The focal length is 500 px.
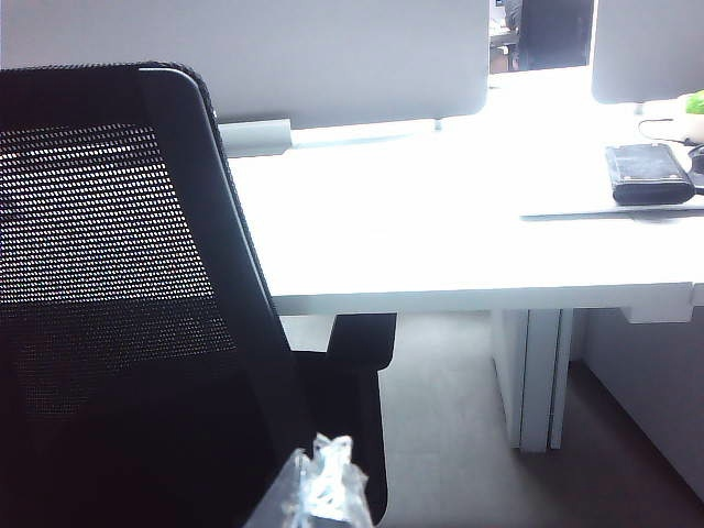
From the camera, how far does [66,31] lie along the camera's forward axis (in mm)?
1052

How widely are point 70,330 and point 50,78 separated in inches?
8.31

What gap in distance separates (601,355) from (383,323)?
1.019 metres

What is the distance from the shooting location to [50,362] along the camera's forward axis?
0.437 meters

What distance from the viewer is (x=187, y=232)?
0.360 m

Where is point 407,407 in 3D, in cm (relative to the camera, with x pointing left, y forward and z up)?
(-13.6, 138.6, -40.2)

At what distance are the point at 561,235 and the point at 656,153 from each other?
0.224 m

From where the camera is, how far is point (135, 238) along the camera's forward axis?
1.199 feet

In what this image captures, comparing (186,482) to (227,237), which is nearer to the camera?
(227,237)

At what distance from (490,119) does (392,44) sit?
275 millimetres

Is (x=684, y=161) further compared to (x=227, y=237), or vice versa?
(x=684, y=161)

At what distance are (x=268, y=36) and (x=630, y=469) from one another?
1237 mm

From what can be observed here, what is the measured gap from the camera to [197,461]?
0.509 m

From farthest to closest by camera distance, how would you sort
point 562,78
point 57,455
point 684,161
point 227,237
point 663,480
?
point 562,78 > point 663,480 > point 684,161 > point 57,455 > point 227,237

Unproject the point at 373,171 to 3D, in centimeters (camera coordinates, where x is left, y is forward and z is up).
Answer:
(-2.6, 86.1, 15.8)

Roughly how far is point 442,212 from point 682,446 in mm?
870

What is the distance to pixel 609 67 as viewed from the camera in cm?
99.4

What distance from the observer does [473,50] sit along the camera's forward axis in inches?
40.03

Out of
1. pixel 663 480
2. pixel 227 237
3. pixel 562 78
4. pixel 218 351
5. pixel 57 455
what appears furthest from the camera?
pixel 562 78

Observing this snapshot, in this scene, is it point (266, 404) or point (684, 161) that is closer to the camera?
point (266, 404)

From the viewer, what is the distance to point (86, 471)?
1.713ft

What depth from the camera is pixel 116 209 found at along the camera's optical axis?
351 mm

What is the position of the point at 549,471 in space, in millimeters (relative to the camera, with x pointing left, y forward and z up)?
(-440, 1158, -481)
